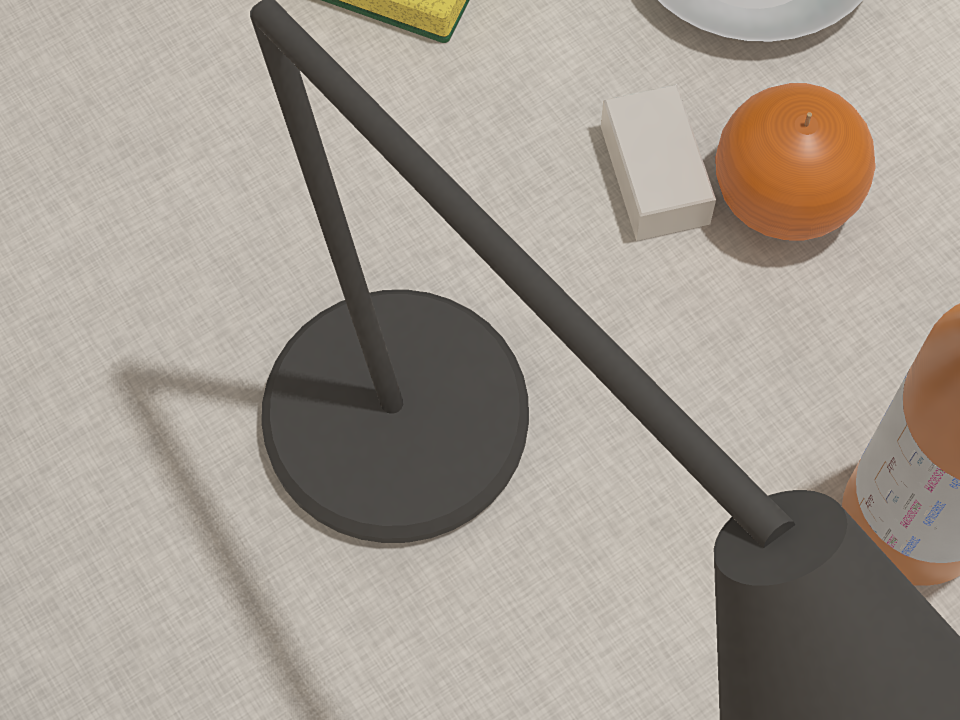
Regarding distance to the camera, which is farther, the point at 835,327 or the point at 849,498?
the point at 835,327

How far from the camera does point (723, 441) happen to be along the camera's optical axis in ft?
3.051

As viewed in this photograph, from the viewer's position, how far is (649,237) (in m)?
0.976

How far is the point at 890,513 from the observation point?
838 millimetres

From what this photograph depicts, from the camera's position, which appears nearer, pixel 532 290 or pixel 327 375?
pixel 532 290

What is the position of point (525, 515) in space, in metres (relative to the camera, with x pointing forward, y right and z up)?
(0.915, 0.023, -0.080)

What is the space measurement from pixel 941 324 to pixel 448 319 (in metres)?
0.287

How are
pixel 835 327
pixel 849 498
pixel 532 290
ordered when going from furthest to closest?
pixel 835 327
pixel 849 498
pixel 532 290

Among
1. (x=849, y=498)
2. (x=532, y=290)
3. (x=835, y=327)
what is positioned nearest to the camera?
(x=532, y=290)

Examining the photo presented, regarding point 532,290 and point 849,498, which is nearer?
point 532,290

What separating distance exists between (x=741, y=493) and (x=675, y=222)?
465 millimetres

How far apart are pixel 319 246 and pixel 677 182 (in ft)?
0.653

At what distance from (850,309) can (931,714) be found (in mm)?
469

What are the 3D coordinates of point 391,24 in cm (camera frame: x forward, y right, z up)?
(103.2, -5.2, 19.5)

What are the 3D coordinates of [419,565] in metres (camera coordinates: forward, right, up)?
(0.905, -0.031, -0.105)

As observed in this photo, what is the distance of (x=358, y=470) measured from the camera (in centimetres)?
90.6

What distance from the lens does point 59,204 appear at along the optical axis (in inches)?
38.95

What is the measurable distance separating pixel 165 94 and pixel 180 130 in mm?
26

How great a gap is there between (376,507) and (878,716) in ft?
1.396

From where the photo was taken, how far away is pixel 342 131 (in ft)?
3.301

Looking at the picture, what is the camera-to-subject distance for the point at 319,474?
0.906 metres

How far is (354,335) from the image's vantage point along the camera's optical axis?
936mm

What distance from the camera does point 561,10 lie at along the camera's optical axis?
103.7cm
